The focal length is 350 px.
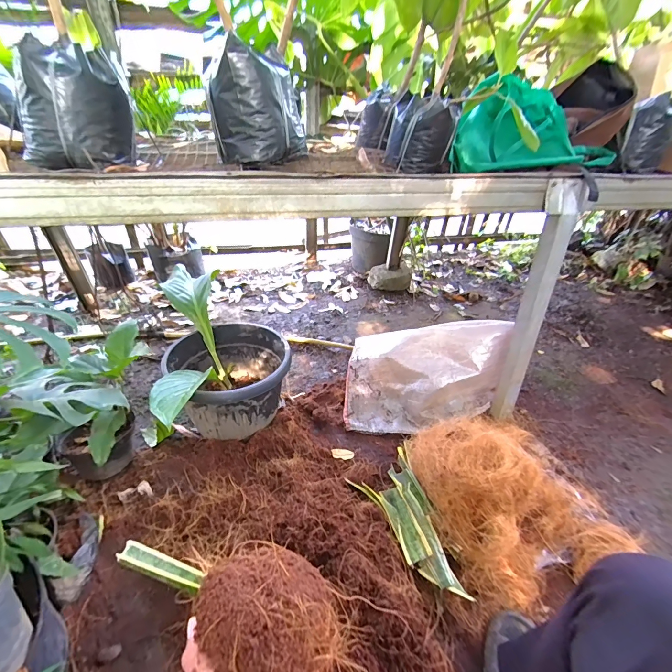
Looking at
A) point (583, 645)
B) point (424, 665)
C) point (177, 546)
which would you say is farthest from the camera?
point (177, 546)

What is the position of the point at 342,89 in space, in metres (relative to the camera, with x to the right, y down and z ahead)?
(0.030, -1.163, 1.643)

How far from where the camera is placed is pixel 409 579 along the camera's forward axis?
2.223 ft

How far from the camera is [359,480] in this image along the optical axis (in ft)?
2.758

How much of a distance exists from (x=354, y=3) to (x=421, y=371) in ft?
3.233

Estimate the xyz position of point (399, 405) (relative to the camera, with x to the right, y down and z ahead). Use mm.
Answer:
(199, 215, 1086)

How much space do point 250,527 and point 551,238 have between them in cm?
93.5

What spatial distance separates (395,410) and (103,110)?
997 millimetres

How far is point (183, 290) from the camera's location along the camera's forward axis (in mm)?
1080

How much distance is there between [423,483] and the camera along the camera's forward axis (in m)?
0.806

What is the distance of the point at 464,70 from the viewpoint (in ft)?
5.232

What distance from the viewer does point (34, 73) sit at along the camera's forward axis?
0.583 m

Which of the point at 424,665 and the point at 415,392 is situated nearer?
the point at 424,665

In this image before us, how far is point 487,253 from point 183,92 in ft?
6.476

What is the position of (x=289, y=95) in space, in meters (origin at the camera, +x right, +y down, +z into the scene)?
(-0.093, -0.485, 0.702)

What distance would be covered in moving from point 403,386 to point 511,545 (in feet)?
1.585

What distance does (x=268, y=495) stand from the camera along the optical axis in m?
0.794

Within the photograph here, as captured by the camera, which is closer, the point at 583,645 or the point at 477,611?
the point at 583,645

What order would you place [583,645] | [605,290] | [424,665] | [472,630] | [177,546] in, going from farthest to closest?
[605,290] → [177,546] → [472,630] → [424,665] → [583,645]

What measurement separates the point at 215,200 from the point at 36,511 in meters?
0.703

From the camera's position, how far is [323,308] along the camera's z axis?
67.04 inches

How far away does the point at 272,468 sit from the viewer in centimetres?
86.5
